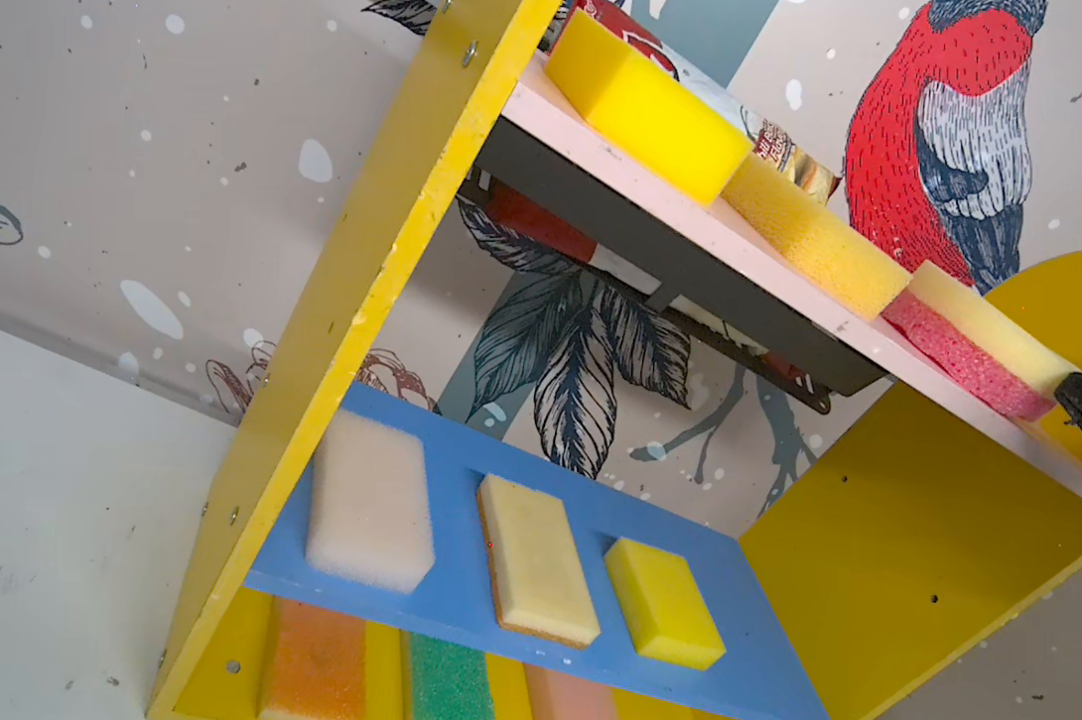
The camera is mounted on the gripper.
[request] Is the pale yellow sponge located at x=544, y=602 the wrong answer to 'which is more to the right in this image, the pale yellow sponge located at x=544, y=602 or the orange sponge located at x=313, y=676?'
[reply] no
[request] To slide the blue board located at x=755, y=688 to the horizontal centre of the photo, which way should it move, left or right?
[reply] left
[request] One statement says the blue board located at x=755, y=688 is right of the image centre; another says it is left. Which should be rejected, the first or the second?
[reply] the second
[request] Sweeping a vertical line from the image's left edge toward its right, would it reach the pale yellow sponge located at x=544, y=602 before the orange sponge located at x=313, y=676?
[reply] no
